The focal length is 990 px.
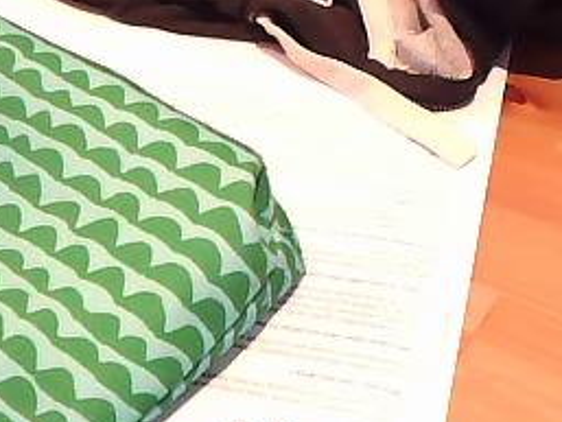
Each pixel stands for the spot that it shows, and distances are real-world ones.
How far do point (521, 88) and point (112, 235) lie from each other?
23.1cm

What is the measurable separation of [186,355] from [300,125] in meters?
0.166

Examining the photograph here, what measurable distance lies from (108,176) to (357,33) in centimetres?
18.6

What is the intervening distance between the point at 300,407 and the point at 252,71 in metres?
0.207

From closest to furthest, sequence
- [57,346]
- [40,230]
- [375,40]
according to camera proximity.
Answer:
[57,346]
[40,230]
[375,40]

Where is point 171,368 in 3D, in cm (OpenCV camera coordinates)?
(-3.8, 5.4, 33.7)

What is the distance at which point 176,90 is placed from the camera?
494 millimetres

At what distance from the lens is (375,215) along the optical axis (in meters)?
0.428

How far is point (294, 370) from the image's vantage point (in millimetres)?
367

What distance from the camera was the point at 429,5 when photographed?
19.72 inches

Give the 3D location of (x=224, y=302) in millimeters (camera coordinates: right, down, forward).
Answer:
(-20, 32, 346)

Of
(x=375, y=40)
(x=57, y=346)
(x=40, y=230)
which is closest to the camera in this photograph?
(x=57, y=346)

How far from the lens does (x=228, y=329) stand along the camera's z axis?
1.148ft

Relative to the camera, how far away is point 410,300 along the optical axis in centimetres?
39.2

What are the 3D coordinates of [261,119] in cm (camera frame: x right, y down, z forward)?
(-0.9, -4.4, 47.6)

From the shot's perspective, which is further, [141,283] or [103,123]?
[103,123]

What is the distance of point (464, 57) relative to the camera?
1.561 ft

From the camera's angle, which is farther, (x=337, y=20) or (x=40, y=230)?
(x=337, y=20)

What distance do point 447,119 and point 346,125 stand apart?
0.156ft

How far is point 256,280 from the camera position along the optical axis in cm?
35.4

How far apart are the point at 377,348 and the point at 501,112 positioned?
158 mm

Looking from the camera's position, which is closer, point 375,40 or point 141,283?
point 141,283

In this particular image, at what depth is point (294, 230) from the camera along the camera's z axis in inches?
15.07
